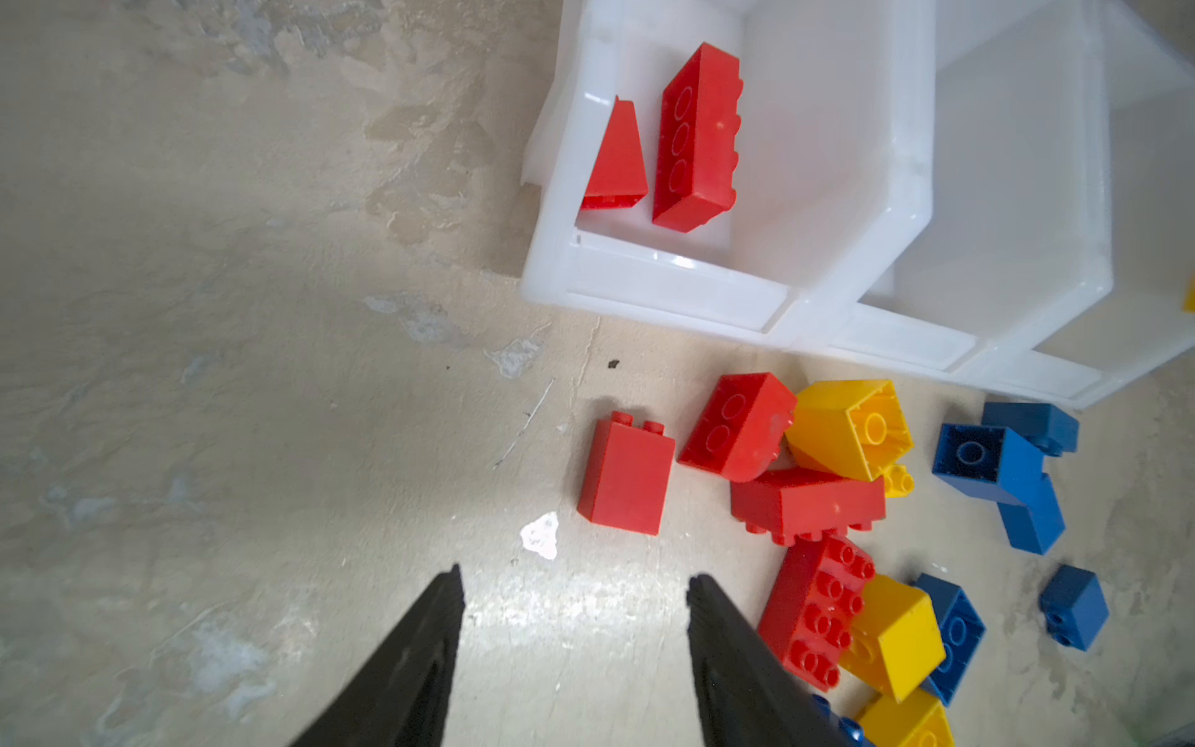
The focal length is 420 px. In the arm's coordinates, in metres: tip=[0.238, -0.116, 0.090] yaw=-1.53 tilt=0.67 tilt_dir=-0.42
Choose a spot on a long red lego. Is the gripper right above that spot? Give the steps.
Long red lego: at (624, 491)
Where the gripper would land: (507, 523)
Gap right in the image ≈ 0.043 m
Gap up in the image ≈ 0.011 m
Image right, in the arm's axes = (cos(yaw), sin(yaw)) = (cos(-1.53), sin(-1.53)) = (0.041, -0.999)
Image up, in the arm's axes = (-sin(yaw), cos(yaw)) = (0.999, 0.041)
Move = gap right * image right + gap up * image up = 0.043 * (0.041, -0.999) + 0.011 * (0.999, 0.041) = (0.013, -0.043) m
Goal = tip + move = (0.238, -0.116) + (0.013, -0.043) = (0.251, -0.159) m
Distance to move = sqrt(0.013^2 + (-0.043)^2) = 0.045 m
Lined up (within 0.02 m)? 0.045 >= 0.02, so no
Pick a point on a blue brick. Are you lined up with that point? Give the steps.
Blue brick: at (960, 624)
Where the gripper would land: (507, 523)
Gap right in the image ≈ 0.241 m
Gap up in the image ≈ -0.064 m
Image right, in the arm's axes = (cos(yaw), sin(yaw)) = (cos(-1.53), sin(-1.53)) = (0.041, -0.999)
Image up, in the arm's axes = (-sin(yaw), cos(yaw)) = (0.999, 0.041)
Move = gap right * image right + gap up * image up = 0.241 * (0.041, -0.999) + (-0.064) * (0.999, 0.041) = (-0.054, -0.243) m
Goal = tip + move = (0.238, -0.116) + (-0.054, -0.243) = (0.184, -0.359) m
Distance to move = sqrt((-0.054)^2 + (-0.243)^2) = 0.249 m
Lined up (within 0.02 m)? 0.249 >= 0.02, so no
